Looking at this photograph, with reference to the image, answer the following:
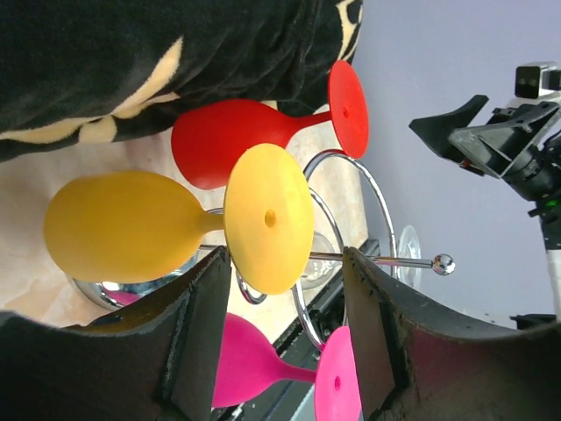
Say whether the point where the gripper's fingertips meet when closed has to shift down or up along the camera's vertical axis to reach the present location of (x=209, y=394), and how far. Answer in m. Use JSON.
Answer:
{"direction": "down", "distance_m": 0.040}

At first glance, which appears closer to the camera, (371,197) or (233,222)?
(233,222)

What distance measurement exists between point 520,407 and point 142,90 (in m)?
0.258

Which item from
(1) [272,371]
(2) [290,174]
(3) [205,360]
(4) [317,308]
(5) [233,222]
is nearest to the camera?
(3) [205,360]

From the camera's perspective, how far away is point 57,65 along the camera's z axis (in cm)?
17.1

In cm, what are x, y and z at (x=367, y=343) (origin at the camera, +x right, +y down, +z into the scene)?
(2.5, 4.0, 10.2)

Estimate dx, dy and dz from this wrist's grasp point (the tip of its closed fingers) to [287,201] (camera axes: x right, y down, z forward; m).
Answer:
(0.001, -0.024, 0.028)

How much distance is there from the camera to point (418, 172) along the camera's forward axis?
0.906 metres

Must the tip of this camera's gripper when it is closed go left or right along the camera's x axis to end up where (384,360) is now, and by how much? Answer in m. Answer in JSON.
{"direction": "right", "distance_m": 0.024}

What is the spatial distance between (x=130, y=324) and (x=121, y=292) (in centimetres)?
30.1

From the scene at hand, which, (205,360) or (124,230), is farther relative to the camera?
(124,230)

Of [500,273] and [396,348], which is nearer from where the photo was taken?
[396,348]

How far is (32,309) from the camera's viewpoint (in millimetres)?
290

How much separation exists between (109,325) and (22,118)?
0.591 feet

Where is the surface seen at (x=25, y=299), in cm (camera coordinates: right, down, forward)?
(-21.9, 7.5, 28.6)

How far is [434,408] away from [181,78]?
0.275 m

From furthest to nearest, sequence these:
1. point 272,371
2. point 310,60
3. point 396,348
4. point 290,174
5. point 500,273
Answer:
point 500,273, point 310,60, point 272,371, point 290,174, point 396,348

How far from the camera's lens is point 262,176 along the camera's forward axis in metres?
0.164

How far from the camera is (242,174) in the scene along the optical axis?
15.2 cm

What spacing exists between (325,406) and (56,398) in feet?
0.680

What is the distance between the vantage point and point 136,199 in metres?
0.210

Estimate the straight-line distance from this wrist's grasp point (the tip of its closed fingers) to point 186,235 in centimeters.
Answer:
8.1

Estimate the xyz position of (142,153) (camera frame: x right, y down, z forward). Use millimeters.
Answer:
(-160, -64, 382)

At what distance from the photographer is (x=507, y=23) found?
2.362 feet

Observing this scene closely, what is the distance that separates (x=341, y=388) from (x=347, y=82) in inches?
8.89

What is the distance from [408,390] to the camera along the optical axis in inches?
2.70

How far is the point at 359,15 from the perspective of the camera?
447mm
